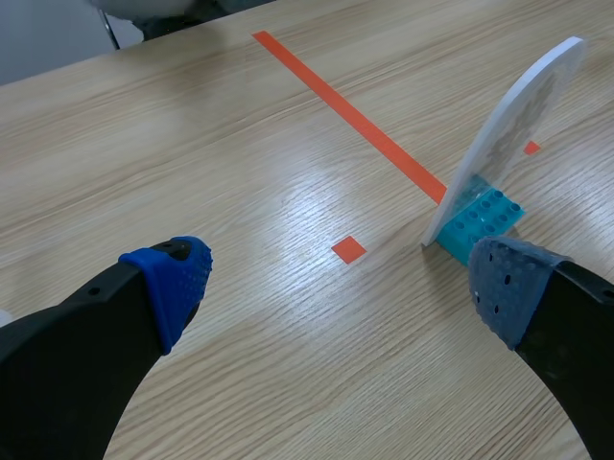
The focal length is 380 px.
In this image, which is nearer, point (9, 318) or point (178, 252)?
point (178, 252)

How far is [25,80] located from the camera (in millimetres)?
397

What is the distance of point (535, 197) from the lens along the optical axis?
313mm

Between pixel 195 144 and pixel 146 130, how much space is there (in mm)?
52

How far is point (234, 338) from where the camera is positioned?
24.7 centimetres

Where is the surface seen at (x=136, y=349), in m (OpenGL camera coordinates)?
(-0.040, -0.026, -0.087)

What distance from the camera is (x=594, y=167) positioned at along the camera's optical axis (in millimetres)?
333

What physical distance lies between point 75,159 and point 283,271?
0.724 feet

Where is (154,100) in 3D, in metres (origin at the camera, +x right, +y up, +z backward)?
(-0.156, 0.139, -0.378)

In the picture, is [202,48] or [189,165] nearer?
[189,165]

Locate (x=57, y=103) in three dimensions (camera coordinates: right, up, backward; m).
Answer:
(-0.254, 0.134, -0.375)

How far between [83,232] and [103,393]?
0.255 metres

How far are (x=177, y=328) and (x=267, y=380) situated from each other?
14.7cm

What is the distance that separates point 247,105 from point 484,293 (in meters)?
0.325

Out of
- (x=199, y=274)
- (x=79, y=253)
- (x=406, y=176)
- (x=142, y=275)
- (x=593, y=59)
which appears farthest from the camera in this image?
(x=593, y=59)

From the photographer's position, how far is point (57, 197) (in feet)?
1.016

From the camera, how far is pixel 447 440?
216 mm

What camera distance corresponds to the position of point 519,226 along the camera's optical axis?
0.297 meters

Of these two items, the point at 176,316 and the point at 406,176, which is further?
the point at 406,176

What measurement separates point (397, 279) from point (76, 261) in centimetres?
23.7

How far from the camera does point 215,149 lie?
0.341 metres

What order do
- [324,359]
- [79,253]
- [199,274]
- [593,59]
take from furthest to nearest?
1. [593,59]
2. [79,253]
3. [324,359]
4. [199,274]

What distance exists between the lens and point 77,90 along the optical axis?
38.7cm
